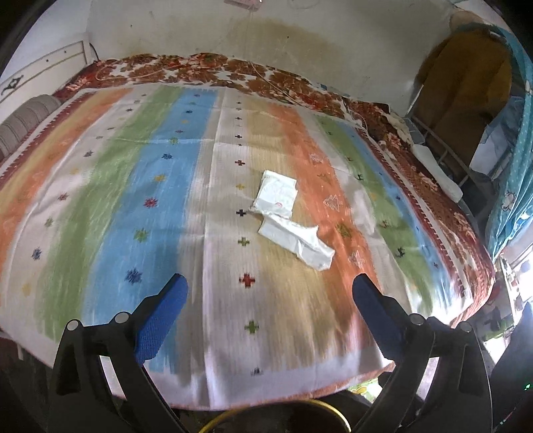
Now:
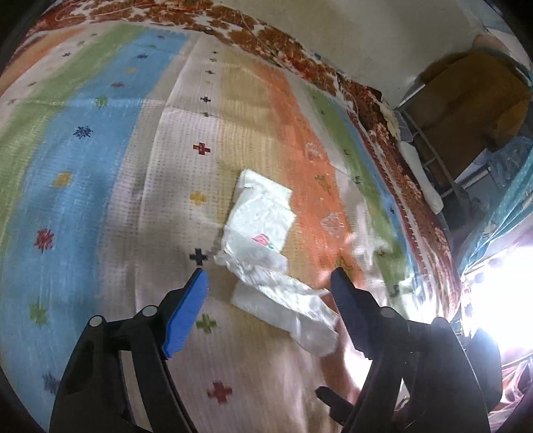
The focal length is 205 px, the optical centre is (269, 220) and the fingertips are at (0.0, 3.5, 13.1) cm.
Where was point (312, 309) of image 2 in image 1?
[312, 242]
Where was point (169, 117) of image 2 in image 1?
[218, 147]
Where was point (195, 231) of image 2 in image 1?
[239, 201]
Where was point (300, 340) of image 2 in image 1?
[304, 258]
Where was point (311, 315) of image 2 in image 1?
[310, 243]
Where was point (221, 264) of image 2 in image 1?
[252, 210]
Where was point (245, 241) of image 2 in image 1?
[266, 202]
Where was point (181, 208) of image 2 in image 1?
[231, 191]
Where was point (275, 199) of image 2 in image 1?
[285, 183]
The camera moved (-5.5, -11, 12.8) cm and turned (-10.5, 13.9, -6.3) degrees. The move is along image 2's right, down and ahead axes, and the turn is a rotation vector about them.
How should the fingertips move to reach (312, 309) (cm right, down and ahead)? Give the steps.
In image 1: (312, 242)
Lens distortion: too large to triangulate
Estimated depth ≈ 18.0 cm
Right of the camera ≈ 4.1 cm
Down from the camera ≈ 8.6 cm
From the fingertips = (right, down, depth) − fingertips = (4.1, 8.6, 18.0) − (0.0, 3.5, 13.1) = (4.1, 5.1, 4.9) cm
Would closing now pinch that exact spot? no
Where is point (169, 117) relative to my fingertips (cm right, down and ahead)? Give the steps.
In image 1: (218, 147)
Lens distortion: too large to triangulate
Estimated depth ≈ 20.0 cm
Right of the camera ≈ -11.9 cm
Down from the camera ≈ -12.3 cm
From the fingertips = (right, down, depth) − fingertips = (-11.9, -12.3, 20.0) − (0.0, 3.5, 13.1) = (-11.9, -15.8, 6.9) cm
Would closing now pinch that exact spot? no
